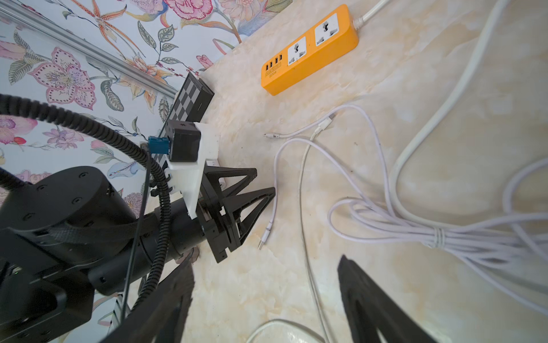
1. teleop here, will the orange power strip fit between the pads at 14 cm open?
yep
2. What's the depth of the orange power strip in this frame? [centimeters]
26.0 cm
